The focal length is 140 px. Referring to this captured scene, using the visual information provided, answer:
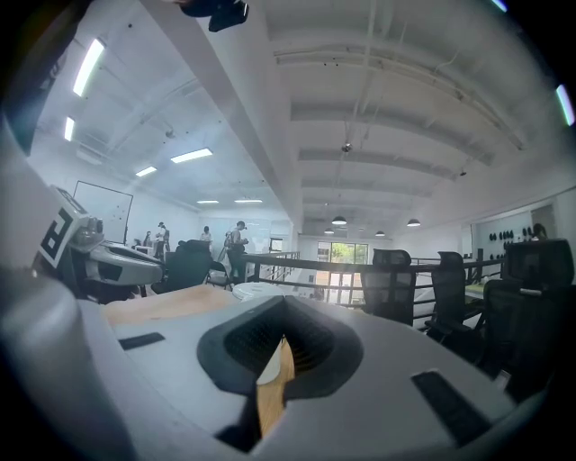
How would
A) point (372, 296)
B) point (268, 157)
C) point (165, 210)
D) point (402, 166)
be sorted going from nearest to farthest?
point (372, 296), point (268, 157), point (402, 166), point (165, 210)

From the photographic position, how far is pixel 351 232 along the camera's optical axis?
202.11 inches

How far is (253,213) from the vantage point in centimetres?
510.3

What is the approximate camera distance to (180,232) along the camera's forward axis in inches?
180.03

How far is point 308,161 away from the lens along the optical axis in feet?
10.740

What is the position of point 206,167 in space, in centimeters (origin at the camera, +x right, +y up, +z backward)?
(-254.4, 190.7, -348.1)

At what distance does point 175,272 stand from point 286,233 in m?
3.989

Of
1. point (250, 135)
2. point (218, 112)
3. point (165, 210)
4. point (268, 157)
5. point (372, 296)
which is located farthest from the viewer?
point (165, 210)

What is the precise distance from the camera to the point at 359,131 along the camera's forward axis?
83.95 inches

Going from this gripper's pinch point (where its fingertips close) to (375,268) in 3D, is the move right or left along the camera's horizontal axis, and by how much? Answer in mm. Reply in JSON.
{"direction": "right", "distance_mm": 682}

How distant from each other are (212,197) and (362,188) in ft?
18.274

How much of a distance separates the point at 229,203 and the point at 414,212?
7.094m

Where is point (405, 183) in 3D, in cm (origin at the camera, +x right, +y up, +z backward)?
(347.6, 146.0, -335.5)

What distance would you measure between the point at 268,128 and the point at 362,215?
4884mm

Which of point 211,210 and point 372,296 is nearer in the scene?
point 372,296

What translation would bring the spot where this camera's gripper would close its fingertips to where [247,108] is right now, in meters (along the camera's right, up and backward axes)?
(-0.351, 1.053, -0.761)

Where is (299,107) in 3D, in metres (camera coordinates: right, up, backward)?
(0.126, 2.104, -1.865)

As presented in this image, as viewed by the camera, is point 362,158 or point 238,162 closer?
point 362,158

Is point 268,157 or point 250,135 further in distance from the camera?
point 268,157

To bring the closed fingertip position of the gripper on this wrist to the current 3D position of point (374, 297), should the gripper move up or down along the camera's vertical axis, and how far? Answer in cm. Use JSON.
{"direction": "down", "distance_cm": 44.8}

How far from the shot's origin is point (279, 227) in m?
5.059

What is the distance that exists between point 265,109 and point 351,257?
4.972m

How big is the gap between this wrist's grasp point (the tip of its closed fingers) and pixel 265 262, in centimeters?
123.3

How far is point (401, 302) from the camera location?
0.832 meters

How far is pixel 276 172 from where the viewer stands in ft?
5.937

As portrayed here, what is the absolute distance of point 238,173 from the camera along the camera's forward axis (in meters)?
3.897

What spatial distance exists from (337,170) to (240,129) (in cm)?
310.2
